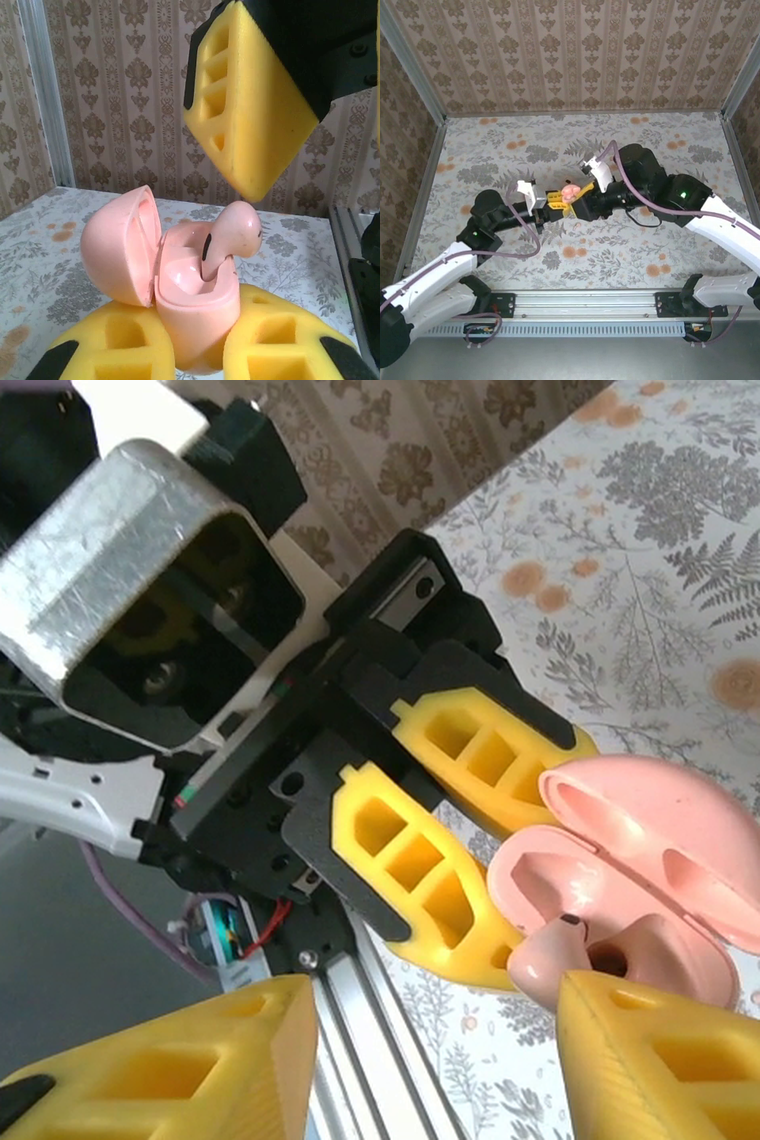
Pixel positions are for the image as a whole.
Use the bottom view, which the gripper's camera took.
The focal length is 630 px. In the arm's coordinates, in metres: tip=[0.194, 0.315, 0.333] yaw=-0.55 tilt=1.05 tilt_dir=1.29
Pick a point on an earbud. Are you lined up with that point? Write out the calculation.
Earbud: pixel (552, 956)
Where the gripper would land if lowered straight down: (671, 1101)
Offset right in the picture ≈ 0.016 m, ignoring height (the point only appears left of the landing spot because of the viewpoint)
Offset up in the picture ≈ 0.007 m
Picture right, in the arm's axes = (cos(yaw), sin(yaw)) = (cos(-0.55), sin(-0.55)) = (0.853, -0.523)
Picture up, in the arm's axes = (-sin(yaw), cos(yaw)) = (0.523, 0.853)
Move = offset right * picture right + offset up * picture up = 0.016 * (0.853, -0.523) + 0.007 * (0.523, 0.853) = (0.017, -0.002) m
Target = tip + move = (0.194, 0.315) + (0.017, -0.002) = (0.211, 0.313) m
Distance to move = sqrt(0.017^2 + (-0.002)^2) = 0.017 m
Lined up (within 0.02 m)? 0.017 < 0.02, so yes
